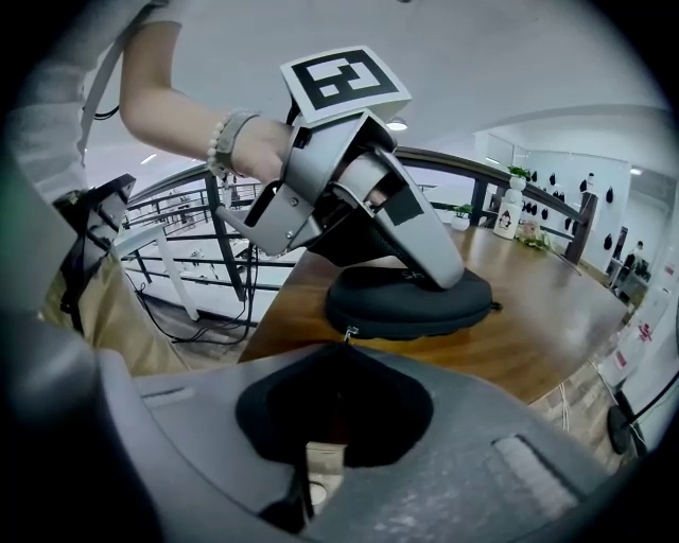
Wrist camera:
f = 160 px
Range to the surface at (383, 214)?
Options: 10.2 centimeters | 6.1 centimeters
10.2 centimeters

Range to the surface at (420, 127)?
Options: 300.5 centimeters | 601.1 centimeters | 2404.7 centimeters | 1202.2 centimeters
300.5 centimeters

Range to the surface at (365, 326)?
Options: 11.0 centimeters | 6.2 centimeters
11.0 centimeters

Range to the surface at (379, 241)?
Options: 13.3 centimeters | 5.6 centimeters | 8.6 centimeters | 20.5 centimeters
13.3 centimeters

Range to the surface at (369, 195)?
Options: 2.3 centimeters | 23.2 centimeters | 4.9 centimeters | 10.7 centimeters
10.7 centimeters

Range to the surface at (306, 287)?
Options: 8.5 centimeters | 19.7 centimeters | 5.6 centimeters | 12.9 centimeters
19.7 centimeters

